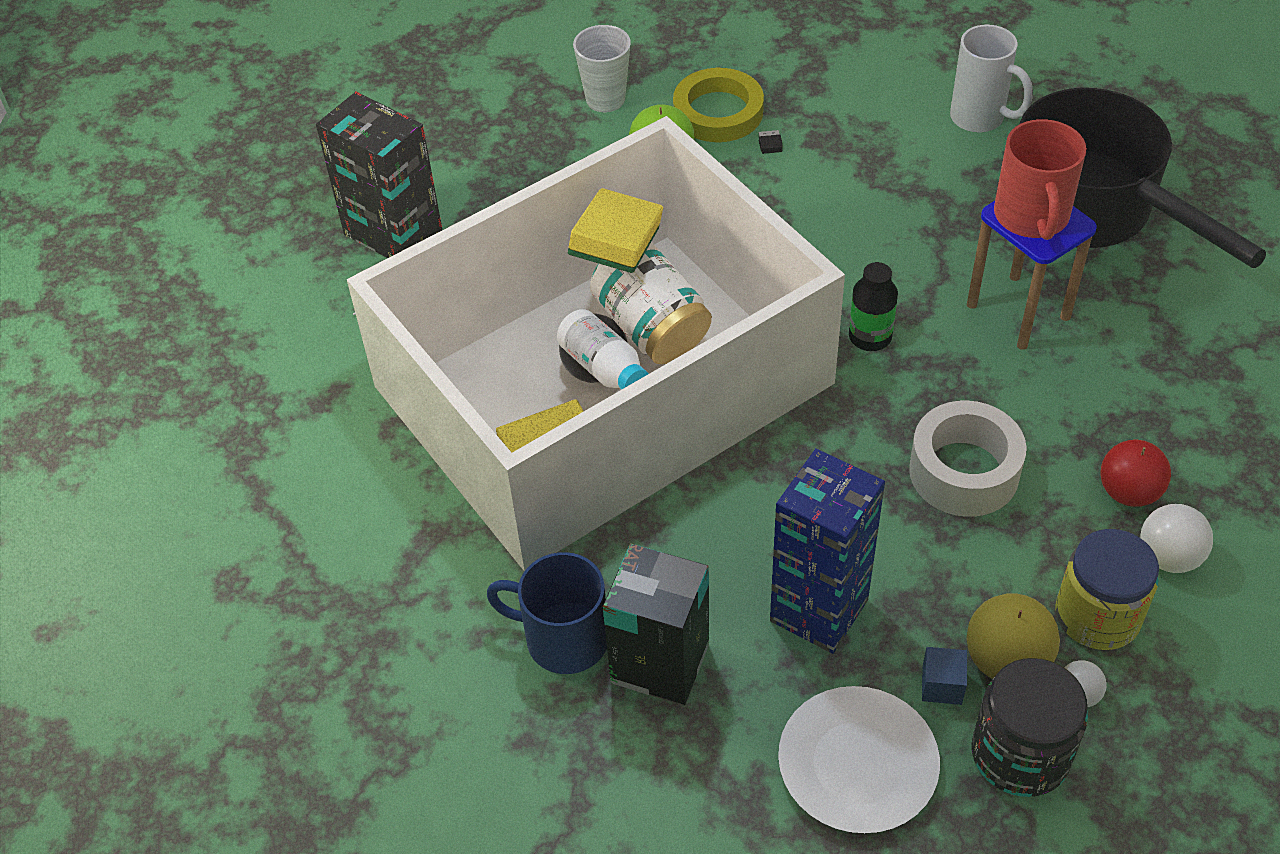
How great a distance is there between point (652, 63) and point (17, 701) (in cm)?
109.5

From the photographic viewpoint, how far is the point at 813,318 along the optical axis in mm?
1605

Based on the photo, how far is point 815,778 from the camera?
1.432m

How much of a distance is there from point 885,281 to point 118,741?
2.911 feet

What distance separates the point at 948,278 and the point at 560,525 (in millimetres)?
557

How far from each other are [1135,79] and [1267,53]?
180mm

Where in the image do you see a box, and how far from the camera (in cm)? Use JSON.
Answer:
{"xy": [824, 549], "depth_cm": 139.3}

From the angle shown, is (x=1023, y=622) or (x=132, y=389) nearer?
(x=1023, y=622)

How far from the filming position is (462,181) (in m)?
1.937

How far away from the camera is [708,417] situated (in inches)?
63.26

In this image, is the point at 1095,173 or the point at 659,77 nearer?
the point at 1095,173

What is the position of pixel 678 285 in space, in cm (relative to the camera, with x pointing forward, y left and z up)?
(165.9, -4.0, 14.7)

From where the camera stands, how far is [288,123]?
2.014m

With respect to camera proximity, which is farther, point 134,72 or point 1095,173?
point 134,72

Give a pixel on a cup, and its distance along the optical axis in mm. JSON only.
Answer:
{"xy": [603, 65], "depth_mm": 1934}

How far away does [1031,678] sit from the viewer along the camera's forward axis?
1.376m

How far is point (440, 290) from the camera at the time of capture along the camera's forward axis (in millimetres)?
1682

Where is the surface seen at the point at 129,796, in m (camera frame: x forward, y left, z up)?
(1.452, 0.465, -0.336)

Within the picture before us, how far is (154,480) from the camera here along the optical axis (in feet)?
5.489
